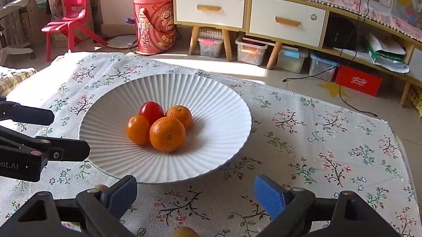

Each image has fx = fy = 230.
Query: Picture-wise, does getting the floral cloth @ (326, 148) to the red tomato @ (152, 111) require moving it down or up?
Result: up
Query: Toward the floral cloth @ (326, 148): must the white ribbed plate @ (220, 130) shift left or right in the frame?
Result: right
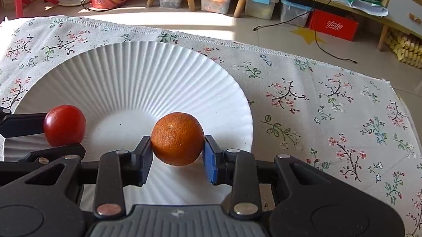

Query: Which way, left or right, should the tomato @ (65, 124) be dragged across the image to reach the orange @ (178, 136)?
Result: right
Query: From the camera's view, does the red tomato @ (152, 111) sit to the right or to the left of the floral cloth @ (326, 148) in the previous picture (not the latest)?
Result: left
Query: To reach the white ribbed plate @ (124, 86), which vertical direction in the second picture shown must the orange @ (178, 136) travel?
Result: up
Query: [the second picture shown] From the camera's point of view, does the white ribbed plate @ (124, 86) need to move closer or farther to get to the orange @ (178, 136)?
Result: closer
